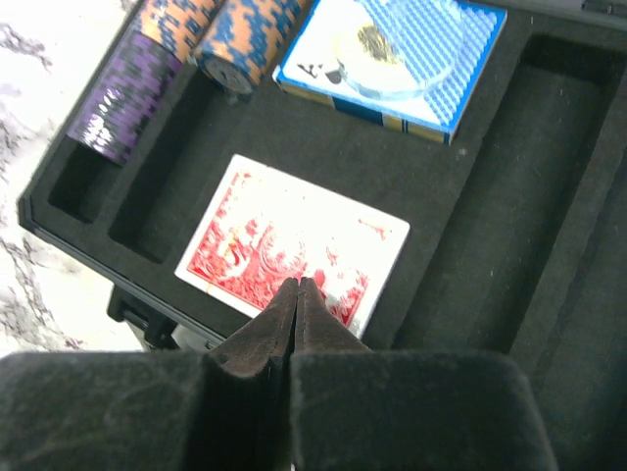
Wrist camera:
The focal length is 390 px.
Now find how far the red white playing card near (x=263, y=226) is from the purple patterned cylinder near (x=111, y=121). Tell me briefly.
Roughly 10.5 centimeters.
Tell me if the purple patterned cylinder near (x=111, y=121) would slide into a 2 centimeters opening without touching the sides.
No.
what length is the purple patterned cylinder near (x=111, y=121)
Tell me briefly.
It's 6.6 centimeters long.
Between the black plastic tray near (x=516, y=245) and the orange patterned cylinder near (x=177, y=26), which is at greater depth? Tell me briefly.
the orange patterned cylinder
